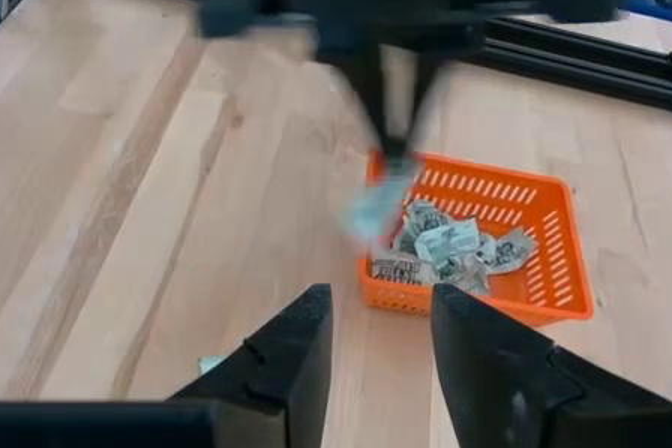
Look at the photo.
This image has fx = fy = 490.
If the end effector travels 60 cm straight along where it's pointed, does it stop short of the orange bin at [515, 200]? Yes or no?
no

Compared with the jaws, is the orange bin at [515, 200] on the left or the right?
right

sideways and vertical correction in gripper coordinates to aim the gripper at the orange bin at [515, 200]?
right: 12.8 cm and down: 6.1 cm

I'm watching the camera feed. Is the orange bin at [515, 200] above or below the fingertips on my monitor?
above

